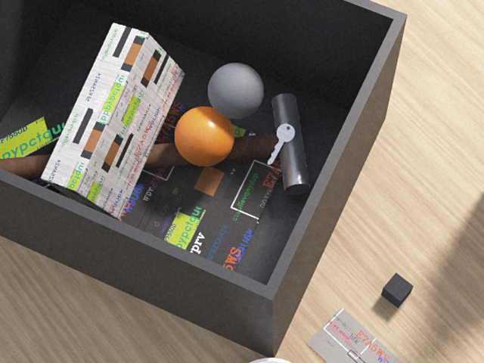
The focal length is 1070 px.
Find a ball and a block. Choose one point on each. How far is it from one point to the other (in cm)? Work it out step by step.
Ball: at (235, 91), depth ≈ 105.0 cm
Block: at (397, 290), depth ≈ 108.4 cm
Gap in the image plane ≈ 25.9 cm
Depth gap = 108.4 - 105.0 = 3.4 cm
Distance = √(gap in the image plane² + depth gap²) = √(25.9² + 3.4²) = 26.1 cm
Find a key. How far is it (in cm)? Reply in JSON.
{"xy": [283, 138], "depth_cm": 112.7}
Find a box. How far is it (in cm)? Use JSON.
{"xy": [114, 122], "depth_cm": 101.7}
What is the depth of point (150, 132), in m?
1.083
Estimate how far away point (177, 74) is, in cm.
109.5
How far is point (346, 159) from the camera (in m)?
0.987
